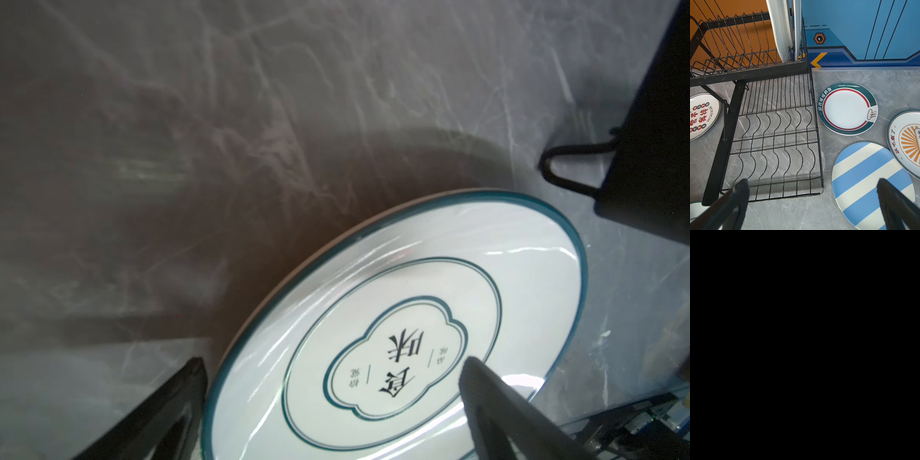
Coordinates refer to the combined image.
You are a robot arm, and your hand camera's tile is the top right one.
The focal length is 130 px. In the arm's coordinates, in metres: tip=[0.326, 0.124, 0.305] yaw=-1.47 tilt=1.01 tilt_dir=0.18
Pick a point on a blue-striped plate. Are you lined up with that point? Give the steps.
Blue-striped plate: pixel (868, 179)
Spot straight below the gripper: (824, 192)
Gap right in the picture ≈ 0.118 m
Gap up in the picture ≈ 0.026 m
Picture right, in the arm's axes = (cos(yaw), sin(yaw)) = (cos(-1.47), sin(-1.47)) = (0.101, -0.995)
Picture up, in the arm's axes = (-sin(yaw), cos(yaw)) = (0.995, 0.101)
Move = gap right · picture right + gap up · picture up = 0.118 · (0.101, -0.995) + 0.026 · (0.995, 0.101) = (0.038, -0.115) m
Goal = tip + move = (0.326, 0.124) + (0.038, -0.115) = (0.364, 0.009) m
Length of the move = √(0.038² + (-0.115)²) = 0.121 m
Lined up (within 0.02 m)? 0.121 ≥ 0.02, so no
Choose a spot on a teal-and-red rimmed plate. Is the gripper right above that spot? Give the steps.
Teal-and-red rimmed plate: pixel (847, 108)
Spot straight below the gripper: (824, 192)
Gap right in the picture ≈ 0.091 m
Gap up in the picture ≈ 0.236 m
Picture right, in the arm's axes = (cos(yaw), sin(yaw)) = (cos(-1.47), sin(-1.47)) = (0.101, -0.995)
Picture up, in the arm's axes = (-sin(yaw), cos(yaw)) = (0.995, 0.101)
Move = gap right · picture right + gap up · picture up = 0.091 · (0.101, -0.995) + 0.236 · (0.995, 0.101) = (0.244, -0.067) m
Goal = tip + move = (0.326, 0.124) + (0.244, -0.067) = (0.570, 0.057) m
Length of the move = √(0.244² + (-0.067)²) = 0.253 m
Lined up (within 0.02 m)? 0.253 ≥ 0.02, so no
